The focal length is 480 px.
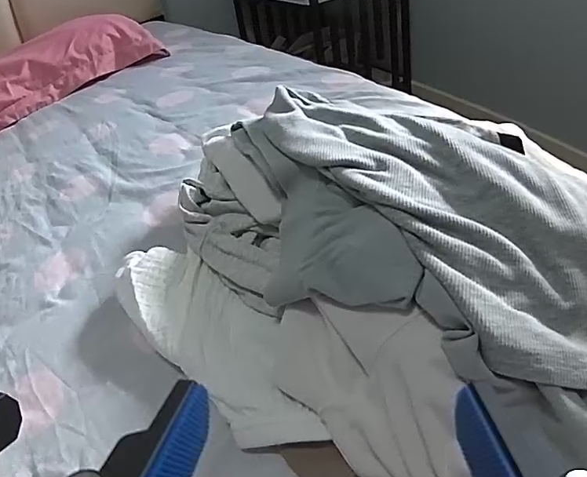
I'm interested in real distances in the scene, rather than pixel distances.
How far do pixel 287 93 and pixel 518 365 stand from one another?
1.129 feet

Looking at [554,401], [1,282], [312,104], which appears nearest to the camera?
[554,401]

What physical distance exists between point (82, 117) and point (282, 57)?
1.334 feet

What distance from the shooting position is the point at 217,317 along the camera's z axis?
1.250 ft

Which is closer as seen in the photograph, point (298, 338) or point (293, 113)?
point (298, 338)

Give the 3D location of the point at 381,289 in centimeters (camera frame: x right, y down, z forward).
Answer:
(5.2, 3.1, 28.6)

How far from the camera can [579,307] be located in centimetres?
24.4

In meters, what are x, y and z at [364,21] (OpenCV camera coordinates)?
(0.214, -0.690, 1.408)

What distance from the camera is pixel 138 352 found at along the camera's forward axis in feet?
1.284

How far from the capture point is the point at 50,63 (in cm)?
95.8

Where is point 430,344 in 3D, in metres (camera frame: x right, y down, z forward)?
(0.078, 0.060, 0.262)

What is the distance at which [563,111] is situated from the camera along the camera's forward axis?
1192mm

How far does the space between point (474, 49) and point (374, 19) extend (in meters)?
0.331

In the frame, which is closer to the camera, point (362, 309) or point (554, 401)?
point (554, 401)

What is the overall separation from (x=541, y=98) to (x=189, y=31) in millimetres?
1007

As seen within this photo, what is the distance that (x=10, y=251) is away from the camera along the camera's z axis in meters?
0.559

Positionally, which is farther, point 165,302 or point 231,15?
point 231,15

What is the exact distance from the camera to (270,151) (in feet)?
1.343

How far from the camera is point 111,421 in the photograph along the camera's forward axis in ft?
1.124

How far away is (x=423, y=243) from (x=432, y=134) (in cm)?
10.3

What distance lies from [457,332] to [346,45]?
1.349 m

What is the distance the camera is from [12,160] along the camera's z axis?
784 mm

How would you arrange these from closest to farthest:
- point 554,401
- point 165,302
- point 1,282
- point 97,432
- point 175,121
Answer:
point 554,401, point 97,432, point 165,302, point 1,282, point 175,121
